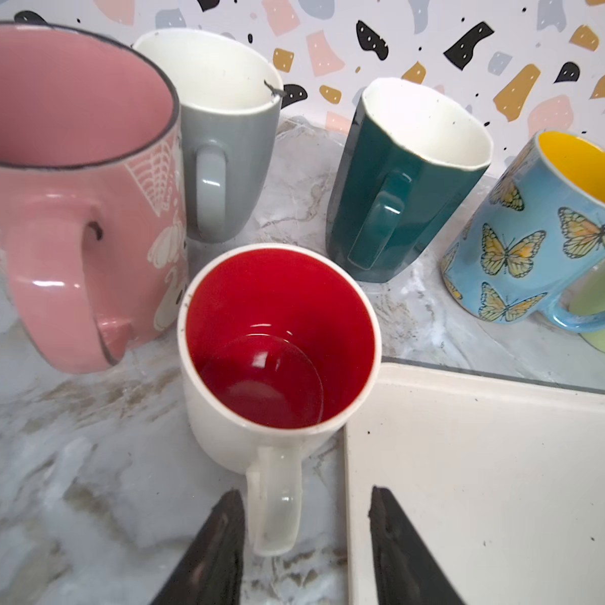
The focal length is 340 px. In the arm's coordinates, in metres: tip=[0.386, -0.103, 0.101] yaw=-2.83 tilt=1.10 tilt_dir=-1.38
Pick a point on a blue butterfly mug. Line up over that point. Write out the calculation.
Blue butterfly mug: pixel (565, 210)
Where the gripper would land: (283, 529)
Offset right in the image ≈ 0.157 m
Offset up in the image ≈ 0.153 m
Image right, in the arm's axes = (cos(yaw), sin(yaw)) = (cos(-2.83), sin(-2.83)) = (-0.952, -0.307)
Image up, in the arm's axes = (-sin(yaw), cos(yaw)) = (0.307, -0.952)
Move = offset right · image right + offset up · image up = 0.157 · (-0.952, -0.307) + 0.153 · (0.307, -0.952) = (-0.102, -0.194) m
Goal = tip + move = (0.386, -0.103) + (-0.102, -0.194) = (0.284, -0.297) m
Length of the move = √((-0.102)² + (-0.194)²) = 0.219 m
Lined up before the move (within 0.02 m)? 0.219 ≥ 0.02, so no
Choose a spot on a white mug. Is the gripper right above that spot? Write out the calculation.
White mug: pixel (280, 349)
Where the gripper would land: (283, 529)
Offset right in the image ≈ 0.003 m
Offset up in the image ≈ 0.094 m
Image right, in the arm's axes = (cos(yaw), sin(yaw)) = (cos(-2.83), sin(-2.83)) = (-0.952, -0.307)
Image up, in the arm's axes = (-sin(yaw), cos(yaw)) = (0.307, -0.952)
Move = offset right · image right + offset up · image up = 0.003 · (-0.952, -0.307) + 0.094 · (0.307, -0.952) = (0.026, -0.090) m
Goal = tip + move = (0.386, -0.103) + (0.026, -0.090) = (0.412, -0.193) m
Length of the move = √(0.026² + (-0.090)²) = 0.094 m
Lined up (within 0.02 m)? 0.094 ≥ 0.02, so no
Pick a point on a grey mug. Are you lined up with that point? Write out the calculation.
Grey mug: pixel (226, 80)
Where the gripper would land: (283, 529)
Offset right in the image ≈ -0.052 m
Offset up in the image ≈ 0.228 m
Image right, in the arm's axes = (cos(yaw), sin(yaw)) = (cos(-2.83), sin(-2.83)) = (-0.952, -0.307)
Image up, in the arm's axes = (-sin(yaw), cos(yaw)) = (0.307, -0.952)
Move = offset right · image right + offset up · image up = -0.052 · (-0.952, -0.307) + 0.228 · (0.307, -0.952) = (0.119, -0.201) m
Goal = tip + move = (0.386, -0.103) + (0.119, -0.201) = (0.505, -0.304) m
Length of the move = √(0.119² + (-0.201)²) = 0.234 m
Lined up (within 0.02 m)? 0.234 ≥ 0.02, so no
